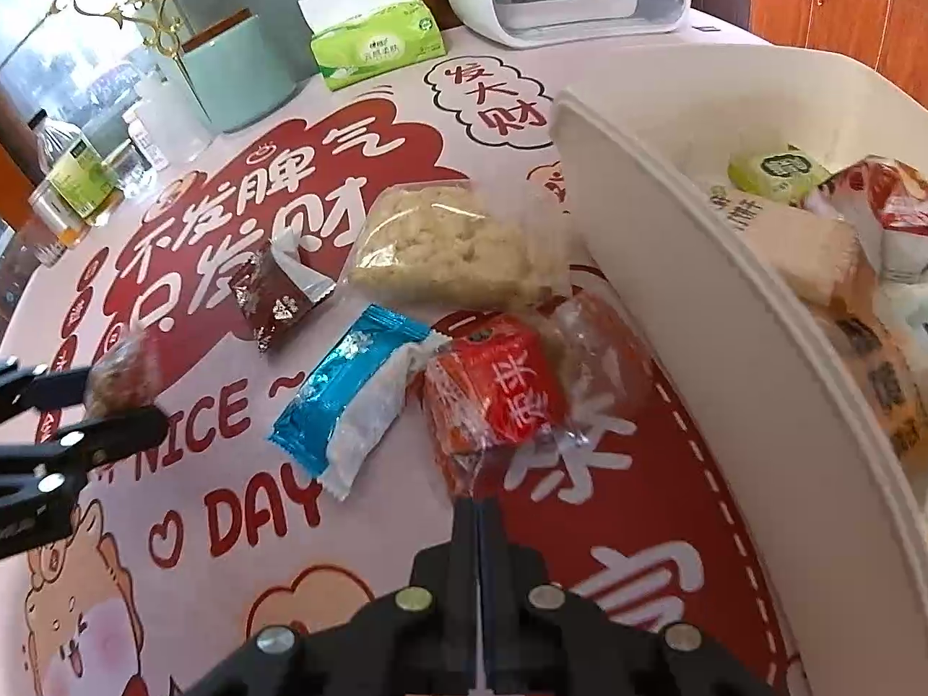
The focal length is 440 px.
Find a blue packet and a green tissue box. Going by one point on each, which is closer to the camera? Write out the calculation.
Blue packet: at (347, 403), depth ≈ 16.2 cm
Green tissue box: at (399, 35), depth ≈ 33.0 cm
Compare the depths: 16.2 < 33.0
Closer: blue packet
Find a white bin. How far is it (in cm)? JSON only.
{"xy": [827, 505], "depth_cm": 7.7}
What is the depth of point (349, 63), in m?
0.343
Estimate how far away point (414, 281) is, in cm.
18.1
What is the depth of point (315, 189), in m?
0.276
